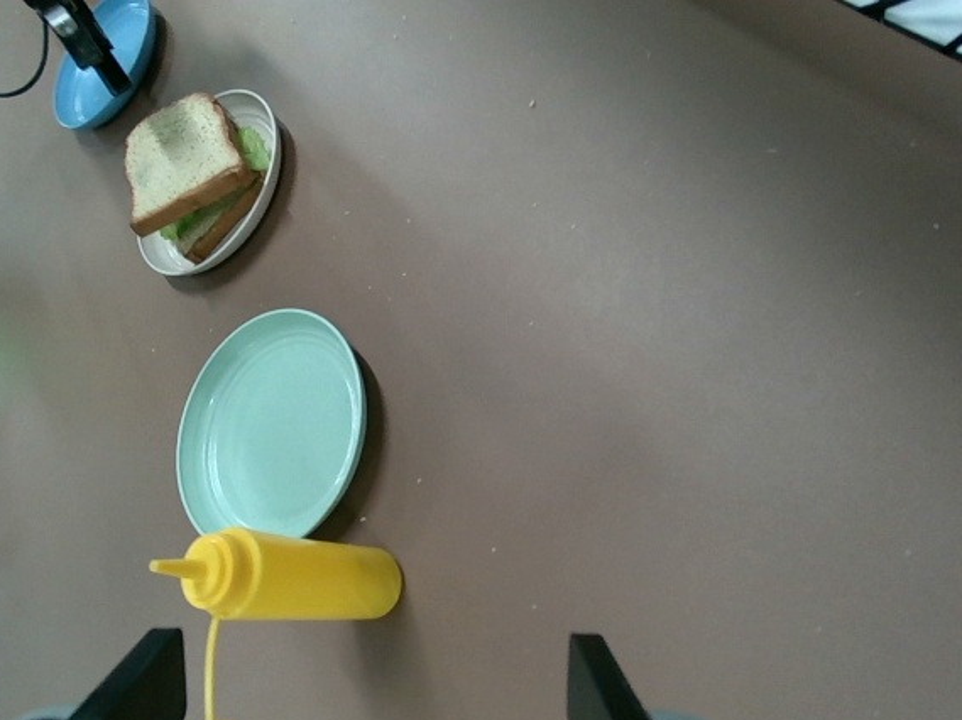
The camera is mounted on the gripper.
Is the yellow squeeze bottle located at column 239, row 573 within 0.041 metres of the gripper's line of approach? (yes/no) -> No
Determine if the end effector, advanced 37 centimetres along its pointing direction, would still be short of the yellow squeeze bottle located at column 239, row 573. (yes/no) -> No
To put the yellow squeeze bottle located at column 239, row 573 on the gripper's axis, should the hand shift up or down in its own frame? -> Down
